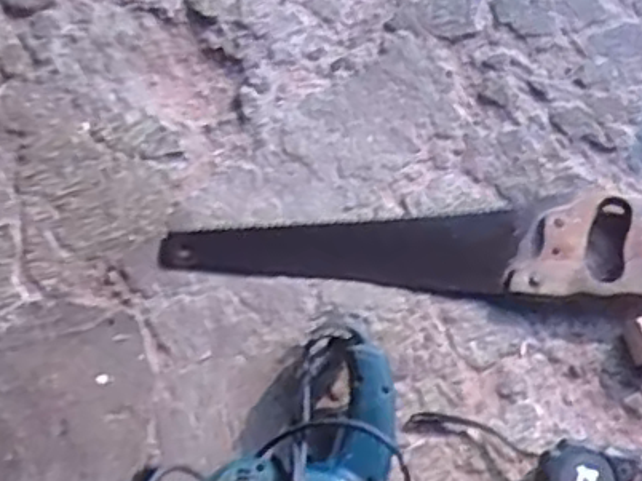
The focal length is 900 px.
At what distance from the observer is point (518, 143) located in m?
1.002

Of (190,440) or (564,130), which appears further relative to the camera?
(564,130)

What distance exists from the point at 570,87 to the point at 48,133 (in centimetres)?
59.4

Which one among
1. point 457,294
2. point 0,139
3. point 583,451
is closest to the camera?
point 583,451

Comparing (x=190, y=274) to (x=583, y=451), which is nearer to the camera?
(x=583, y=451)

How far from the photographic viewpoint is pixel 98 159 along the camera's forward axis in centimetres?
100.2

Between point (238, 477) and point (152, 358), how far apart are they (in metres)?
0.173

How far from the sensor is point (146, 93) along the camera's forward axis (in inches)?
41.70

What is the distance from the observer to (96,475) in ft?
2.869

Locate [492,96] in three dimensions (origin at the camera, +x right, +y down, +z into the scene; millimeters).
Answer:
(199, -166, 1027)

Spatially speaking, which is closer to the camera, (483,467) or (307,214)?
(483,467)

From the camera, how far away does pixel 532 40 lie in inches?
41.24

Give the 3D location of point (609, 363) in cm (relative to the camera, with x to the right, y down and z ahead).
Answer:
(29.1, 12.4, 90.1)

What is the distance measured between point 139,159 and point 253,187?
0.131 metres

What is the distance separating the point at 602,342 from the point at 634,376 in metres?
0.045

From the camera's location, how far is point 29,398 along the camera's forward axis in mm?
900

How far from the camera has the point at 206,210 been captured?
3.201ft

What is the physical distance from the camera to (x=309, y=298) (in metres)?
0.931

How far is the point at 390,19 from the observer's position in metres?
1.073

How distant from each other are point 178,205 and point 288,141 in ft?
0.463

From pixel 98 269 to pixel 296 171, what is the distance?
233 mm

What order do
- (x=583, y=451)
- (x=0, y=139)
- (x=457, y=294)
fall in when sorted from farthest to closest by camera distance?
(x=0, y=139)
(x=457, y=294)
(x=583, y=451)

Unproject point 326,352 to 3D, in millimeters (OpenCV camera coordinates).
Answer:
(6, 105, 859)
